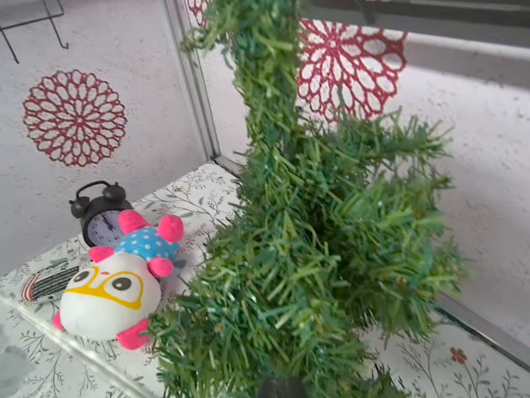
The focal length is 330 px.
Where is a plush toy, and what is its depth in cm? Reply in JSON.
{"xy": [112, 294], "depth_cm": 42.1}
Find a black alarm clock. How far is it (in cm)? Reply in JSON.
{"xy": [99, 210], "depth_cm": 54.7}
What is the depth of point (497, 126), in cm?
32.9
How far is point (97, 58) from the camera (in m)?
0.600
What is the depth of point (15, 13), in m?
0.489
